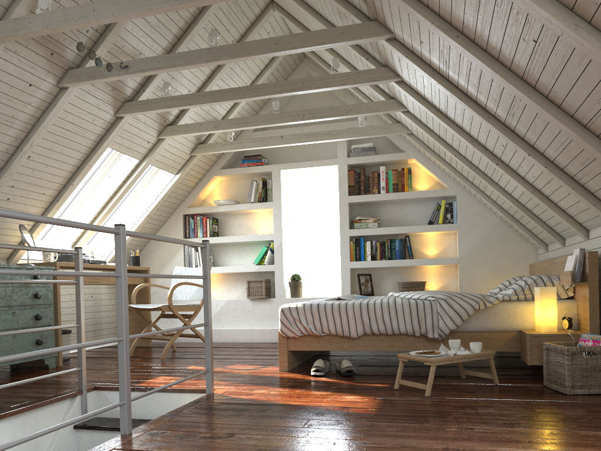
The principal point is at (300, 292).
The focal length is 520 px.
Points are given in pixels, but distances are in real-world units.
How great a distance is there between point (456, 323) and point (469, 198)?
7.29 ft

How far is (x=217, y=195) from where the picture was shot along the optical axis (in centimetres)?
573

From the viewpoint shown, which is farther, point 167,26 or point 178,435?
point 167,26

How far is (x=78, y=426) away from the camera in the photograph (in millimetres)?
2905

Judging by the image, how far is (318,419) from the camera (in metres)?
2.17

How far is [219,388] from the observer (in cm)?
291

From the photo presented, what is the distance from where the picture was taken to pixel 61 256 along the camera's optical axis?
4342 mm

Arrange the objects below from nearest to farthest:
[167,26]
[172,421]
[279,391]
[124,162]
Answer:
1. [172,421]
2. [279,391]
3. [167,26]
4. [124,162]

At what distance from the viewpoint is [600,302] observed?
114 inches

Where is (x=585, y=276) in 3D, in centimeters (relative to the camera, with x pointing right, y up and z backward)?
(154, 9, -279)

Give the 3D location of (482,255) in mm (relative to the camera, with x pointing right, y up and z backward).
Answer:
(1699, 350, -4827)

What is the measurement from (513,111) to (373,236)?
9.41 ft

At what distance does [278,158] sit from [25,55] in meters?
2.91

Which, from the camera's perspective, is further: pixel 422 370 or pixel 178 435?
pixel 422 370

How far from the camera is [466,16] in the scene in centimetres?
195

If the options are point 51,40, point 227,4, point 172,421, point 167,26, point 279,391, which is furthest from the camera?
point 227,4

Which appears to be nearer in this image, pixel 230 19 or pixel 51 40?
pixel 51 40

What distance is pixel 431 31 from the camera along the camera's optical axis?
2.32 m

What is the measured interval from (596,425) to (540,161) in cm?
132

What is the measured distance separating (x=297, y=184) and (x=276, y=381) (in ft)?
9.99

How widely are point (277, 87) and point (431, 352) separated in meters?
2.07

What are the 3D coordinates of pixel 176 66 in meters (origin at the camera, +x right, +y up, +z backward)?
(-0.73, 1.34, -3.04)

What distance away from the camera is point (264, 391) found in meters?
2.78
